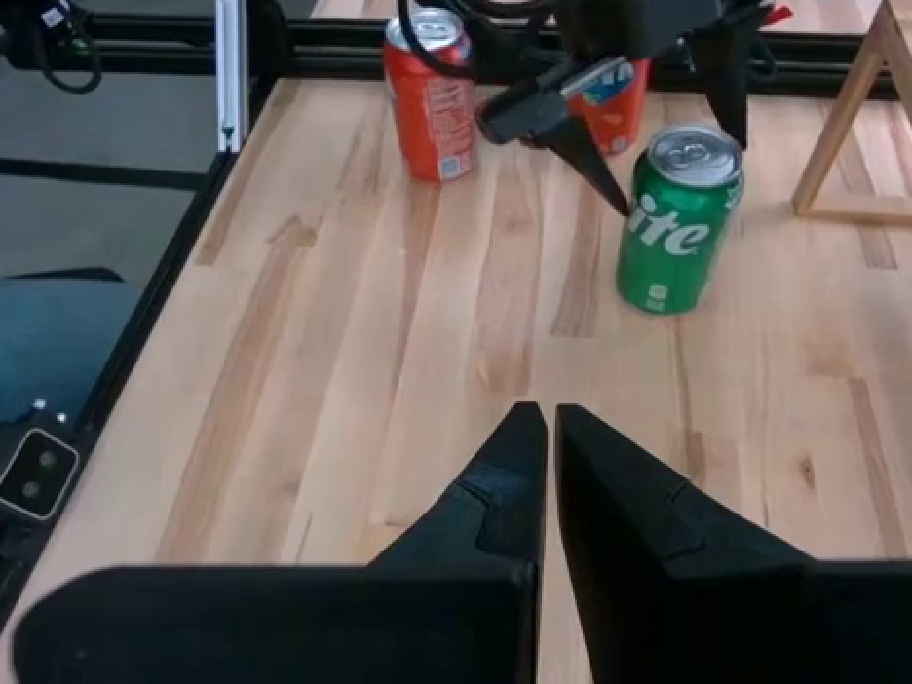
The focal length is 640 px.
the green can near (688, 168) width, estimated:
5.3 centimetres
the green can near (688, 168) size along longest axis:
12.3 centimetres
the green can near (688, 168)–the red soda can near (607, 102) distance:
16.2 centimetres
